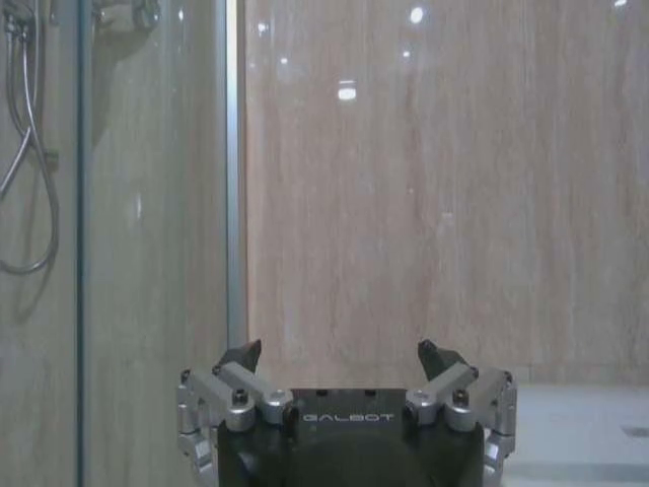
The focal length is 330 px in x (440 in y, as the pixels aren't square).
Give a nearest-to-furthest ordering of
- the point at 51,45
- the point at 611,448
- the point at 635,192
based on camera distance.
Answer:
the point at 611,448 → the point at 635,192 → the point at 51,45

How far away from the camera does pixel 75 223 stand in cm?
31.4

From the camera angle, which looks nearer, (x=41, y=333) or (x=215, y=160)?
(x=215, y=160)

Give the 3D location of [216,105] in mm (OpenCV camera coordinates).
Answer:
(-215, -210, 639)

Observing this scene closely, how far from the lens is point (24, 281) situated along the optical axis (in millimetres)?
720

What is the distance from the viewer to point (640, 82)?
0.608 metres

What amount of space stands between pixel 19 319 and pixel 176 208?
476 millimetres

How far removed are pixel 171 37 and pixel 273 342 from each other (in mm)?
477

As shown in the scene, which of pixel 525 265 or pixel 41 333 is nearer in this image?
pixel 525 265

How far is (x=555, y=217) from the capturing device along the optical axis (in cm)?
61.4

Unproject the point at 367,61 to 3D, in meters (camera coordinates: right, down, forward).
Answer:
(0.087, -0.295, 0.685)

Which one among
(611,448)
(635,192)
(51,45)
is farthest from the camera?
(51,45)

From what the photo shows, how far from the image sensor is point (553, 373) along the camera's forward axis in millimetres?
607

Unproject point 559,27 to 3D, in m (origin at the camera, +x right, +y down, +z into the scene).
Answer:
(0.455, -0.322, 0.630)

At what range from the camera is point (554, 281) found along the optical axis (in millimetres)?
612

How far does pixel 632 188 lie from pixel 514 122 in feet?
0.752

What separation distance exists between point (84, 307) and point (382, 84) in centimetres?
58.3

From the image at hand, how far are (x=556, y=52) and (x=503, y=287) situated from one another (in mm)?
358

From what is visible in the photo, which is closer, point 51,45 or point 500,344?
point 500,344

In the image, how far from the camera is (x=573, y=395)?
1.578 ft

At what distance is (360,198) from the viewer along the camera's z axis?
66.6cm

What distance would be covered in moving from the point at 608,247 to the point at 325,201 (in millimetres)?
541

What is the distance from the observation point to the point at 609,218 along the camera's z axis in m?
0.603
